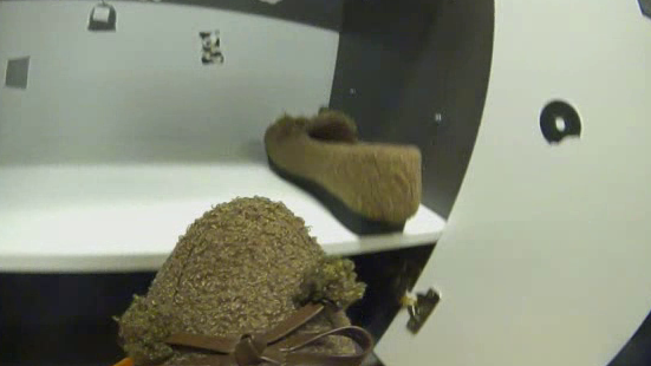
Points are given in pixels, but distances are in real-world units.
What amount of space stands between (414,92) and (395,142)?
7.1 centimetres

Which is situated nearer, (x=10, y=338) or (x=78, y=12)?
(x=10, y=338)

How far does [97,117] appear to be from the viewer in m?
0.386

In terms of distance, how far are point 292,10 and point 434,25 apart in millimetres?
192

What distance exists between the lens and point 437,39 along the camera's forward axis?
384 mm

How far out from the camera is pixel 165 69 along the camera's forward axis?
0.407 meters

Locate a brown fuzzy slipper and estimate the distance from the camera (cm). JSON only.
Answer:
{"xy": [251, 298], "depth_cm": 12.4}

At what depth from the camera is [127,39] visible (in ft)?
1.197

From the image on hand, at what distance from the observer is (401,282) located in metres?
0.440

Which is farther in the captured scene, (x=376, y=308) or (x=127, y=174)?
(x=376, y=308)

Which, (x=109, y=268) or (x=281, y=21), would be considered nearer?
(x=109, y=268)

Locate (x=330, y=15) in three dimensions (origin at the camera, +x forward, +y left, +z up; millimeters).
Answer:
(494, -29, 261)

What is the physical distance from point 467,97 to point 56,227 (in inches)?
15.27

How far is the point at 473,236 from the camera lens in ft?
1.174

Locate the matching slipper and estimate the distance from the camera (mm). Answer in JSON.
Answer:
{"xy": [350, 168], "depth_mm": 297}

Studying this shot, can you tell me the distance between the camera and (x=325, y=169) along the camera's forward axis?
0.323m

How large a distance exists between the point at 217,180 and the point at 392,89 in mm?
251

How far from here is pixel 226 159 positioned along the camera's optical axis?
1.349 feet

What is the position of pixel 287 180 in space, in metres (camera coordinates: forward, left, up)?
(0.389, 0.039, 0.003)
